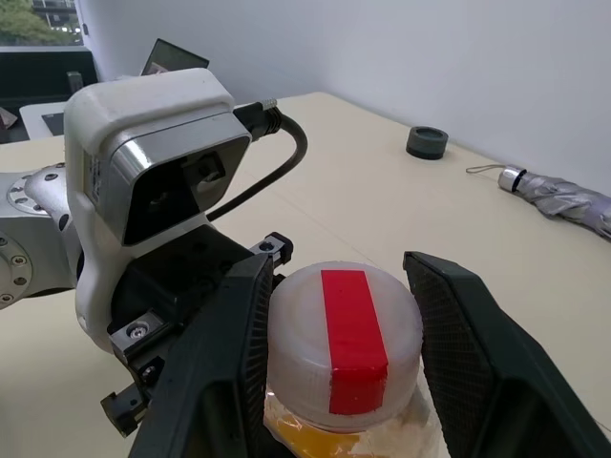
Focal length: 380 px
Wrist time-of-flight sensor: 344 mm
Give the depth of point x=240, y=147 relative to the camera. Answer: 5.1 inches
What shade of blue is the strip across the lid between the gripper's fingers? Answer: The strip across the lid is red, not blue.
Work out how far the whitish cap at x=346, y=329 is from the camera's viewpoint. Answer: 3.2 inches
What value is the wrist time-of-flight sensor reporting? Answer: 344 mm
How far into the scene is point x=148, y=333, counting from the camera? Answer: 5.1 inches
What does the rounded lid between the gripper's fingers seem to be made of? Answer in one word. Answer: Plastic
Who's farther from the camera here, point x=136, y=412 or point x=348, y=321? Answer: Point x=136, y=412
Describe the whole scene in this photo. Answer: A black two-fingered gripper holds a container with a translucent whitish lid and a red strip, above a pale cream tabletop. A white and silver camera-like device with a black cable is on the left. A small dark round object and a folded silvery umbrella lie farther back near a plain pale wall.
